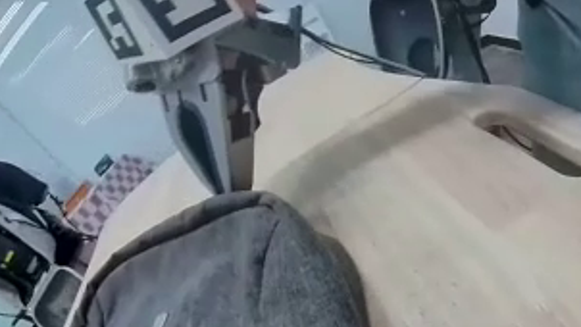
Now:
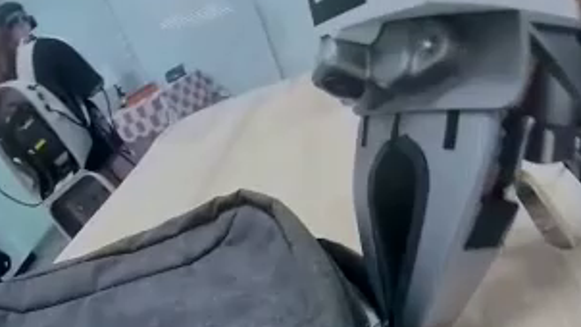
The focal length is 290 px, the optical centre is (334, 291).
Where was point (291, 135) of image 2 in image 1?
hidden
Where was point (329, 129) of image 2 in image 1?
[265, 155]
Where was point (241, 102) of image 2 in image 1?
[170, 167]
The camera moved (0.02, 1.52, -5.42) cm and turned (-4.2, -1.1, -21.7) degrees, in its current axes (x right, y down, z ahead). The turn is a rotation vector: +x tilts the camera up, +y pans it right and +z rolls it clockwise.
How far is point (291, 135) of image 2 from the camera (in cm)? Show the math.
In image 1: hidden, so can't triangulate
Depth ≈ 42.8 cm
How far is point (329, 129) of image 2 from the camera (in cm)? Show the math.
In image 1: (265, 155)
Lens distortion: too large to triangulate
Depth ≈ 40.6 cm
